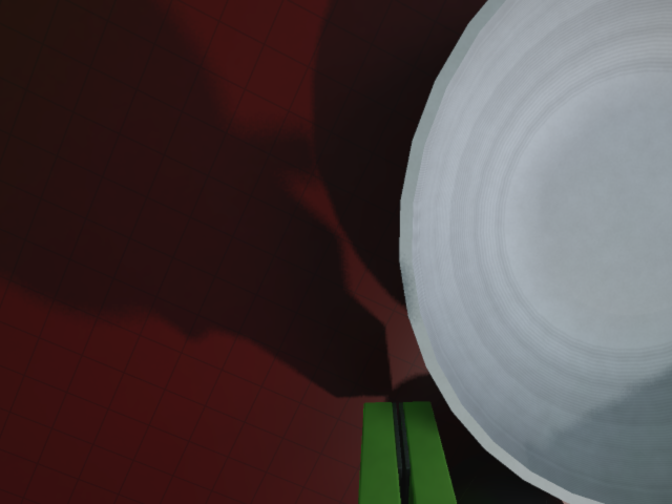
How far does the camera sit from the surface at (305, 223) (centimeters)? 15.1 centimeters
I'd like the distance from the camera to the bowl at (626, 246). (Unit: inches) 5.7 inches
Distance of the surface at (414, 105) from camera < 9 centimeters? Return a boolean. false
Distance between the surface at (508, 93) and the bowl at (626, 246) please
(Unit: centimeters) 6.3 centimeters
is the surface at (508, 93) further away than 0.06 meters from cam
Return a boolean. true
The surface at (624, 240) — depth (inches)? 5.7 inches
